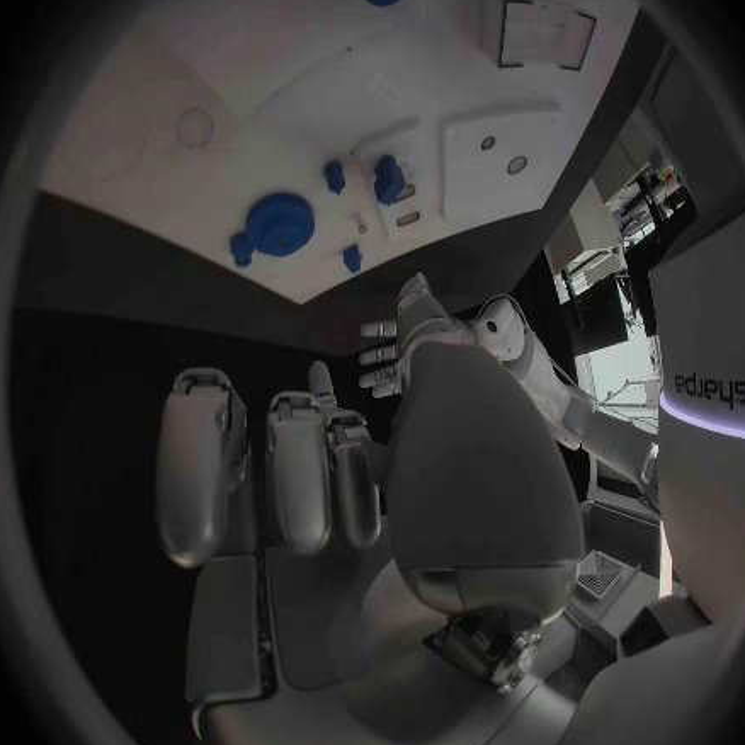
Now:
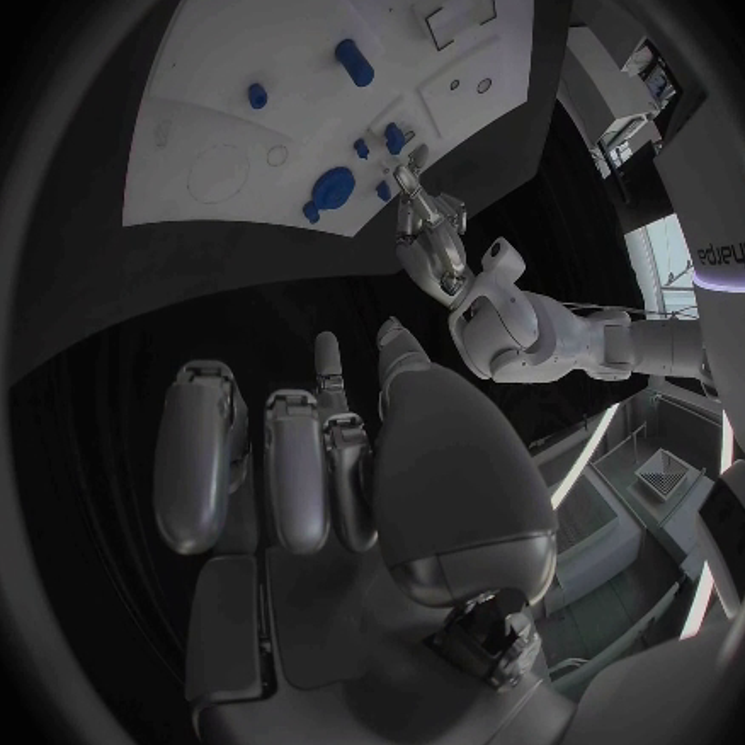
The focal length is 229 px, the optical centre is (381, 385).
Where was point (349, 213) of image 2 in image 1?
[297, 271]
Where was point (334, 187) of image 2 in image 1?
[280, 223]
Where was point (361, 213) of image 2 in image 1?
[314, 277]
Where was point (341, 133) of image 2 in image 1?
[310, 136]
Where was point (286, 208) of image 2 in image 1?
[203, 228]
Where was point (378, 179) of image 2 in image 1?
[349, 238]
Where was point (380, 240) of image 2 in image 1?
[331, 317]
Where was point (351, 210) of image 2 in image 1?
[300, 267]
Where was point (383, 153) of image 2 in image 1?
[365, 200]
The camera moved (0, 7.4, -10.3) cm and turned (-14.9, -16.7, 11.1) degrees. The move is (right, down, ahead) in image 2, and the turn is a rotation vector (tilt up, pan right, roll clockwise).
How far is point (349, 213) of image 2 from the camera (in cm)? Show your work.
Same point in image 1: (297, 271)
Lens distortion: too large to triangulate
Depth ≈ 34.9 cm
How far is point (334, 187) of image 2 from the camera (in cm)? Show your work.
Same point in image 1: (280, 223)
Lens distortion: too large to triangulate
Depth ≈ 25.2 cm
